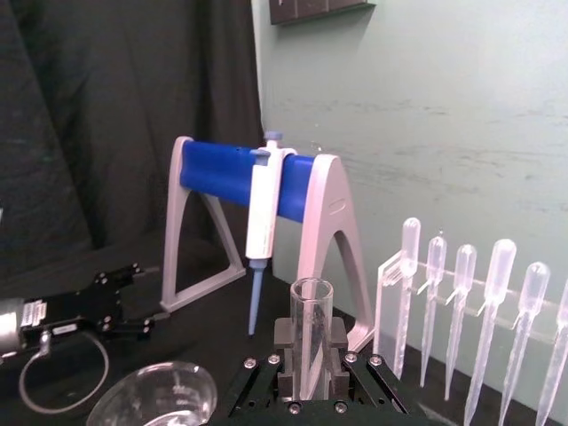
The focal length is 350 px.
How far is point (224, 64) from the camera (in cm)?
88.3
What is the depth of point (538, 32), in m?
0.507
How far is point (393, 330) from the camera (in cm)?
33.7
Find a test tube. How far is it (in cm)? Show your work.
Pixel: (311, 293)
Opposite edges: (293, 339), (327, 339)
Size in the image = 327 − 293 = 34 px
Physical size ≈ 1.4 cm
Depth = focal length × physical size / size in the image = 350 × 1.4 / 34 = 14.4 cm
